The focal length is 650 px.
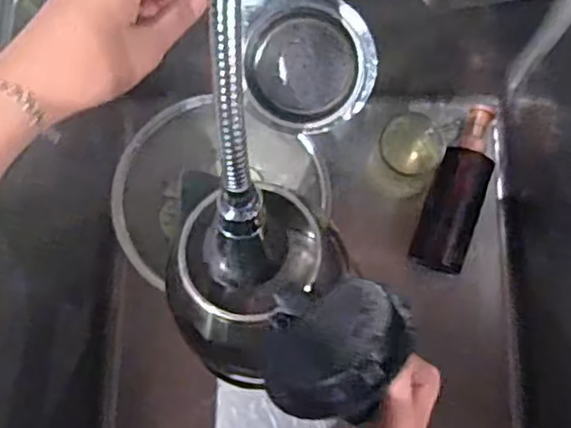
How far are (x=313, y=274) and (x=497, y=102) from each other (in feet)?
1.500

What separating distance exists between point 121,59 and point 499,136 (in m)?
0.569

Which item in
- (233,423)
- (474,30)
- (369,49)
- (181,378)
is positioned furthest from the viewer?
(181,378)

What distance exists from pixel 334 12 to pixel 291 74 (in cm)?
8.9

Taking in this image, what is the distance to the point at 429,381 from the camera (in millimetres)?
455

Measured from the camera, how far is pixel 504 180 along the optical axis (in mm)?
782

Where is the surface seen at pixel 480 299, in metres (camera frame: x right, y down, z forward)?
(0.237, 0.101, 0.782)

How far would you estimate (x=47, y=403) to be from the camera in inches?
26.36

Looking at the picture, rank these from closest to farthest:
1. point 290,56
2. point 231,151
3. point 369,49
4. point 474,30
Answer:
1. point 231,151
2. point 369,49
3. point 290,56
4. point 474,30

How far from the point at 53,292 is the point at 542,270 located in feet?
1.640

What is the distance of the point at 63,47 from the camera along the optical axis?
0.330m

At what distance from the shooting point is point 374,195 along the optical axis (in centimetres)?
82.9

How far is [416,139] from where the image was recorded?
0.788 meters

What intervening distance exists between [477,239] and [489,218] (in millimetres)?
30

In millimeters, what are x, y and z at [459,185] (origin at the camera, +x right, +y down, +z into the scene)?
(202, -34, 737)

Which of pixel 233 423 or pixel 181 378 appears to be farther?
pixel 181 378

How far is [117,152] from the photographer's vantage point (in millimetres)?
781

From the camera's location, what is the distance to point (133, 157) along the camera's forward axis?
0.767 m

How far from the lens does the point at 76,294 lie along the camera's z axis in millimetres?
719

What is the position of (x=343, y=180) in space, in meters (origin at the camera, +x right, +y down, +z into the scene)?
(0.077, -0.045, 0.836)

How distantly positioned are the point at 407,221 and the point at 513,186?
0.137 meters

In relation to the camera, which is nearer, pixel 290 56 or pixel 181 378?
pixel 290 56

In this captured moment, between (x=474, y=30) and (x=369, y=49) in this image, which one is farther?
(x=474, y=30)
